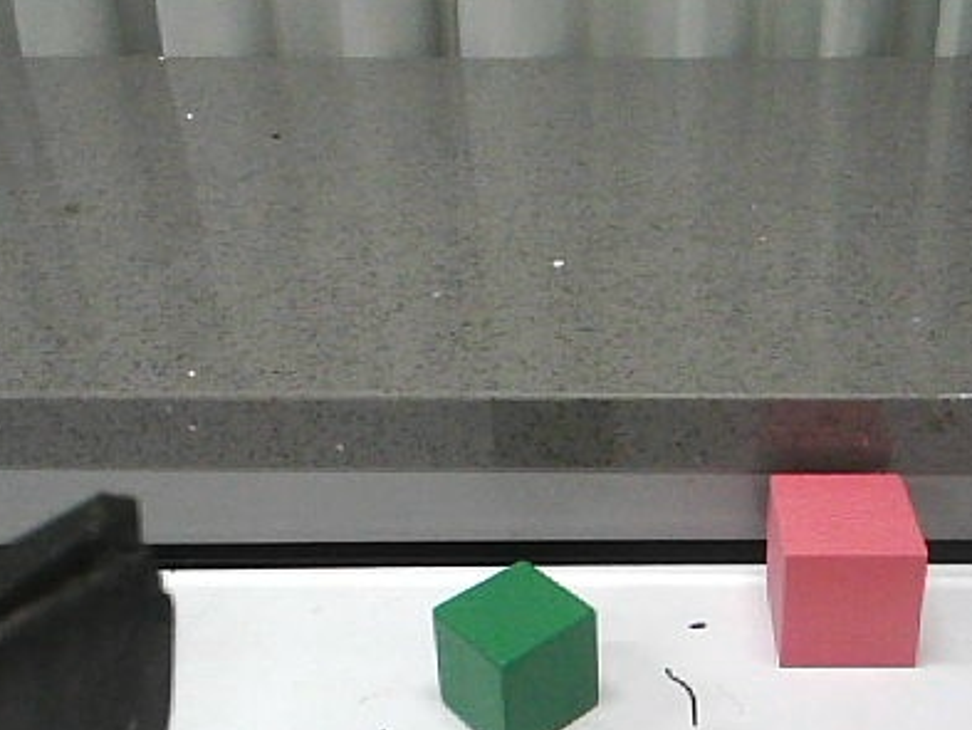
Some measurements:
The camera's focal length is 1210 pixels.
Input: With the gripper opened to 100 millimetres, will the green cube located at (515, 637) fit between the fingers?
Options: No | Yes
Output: Yes
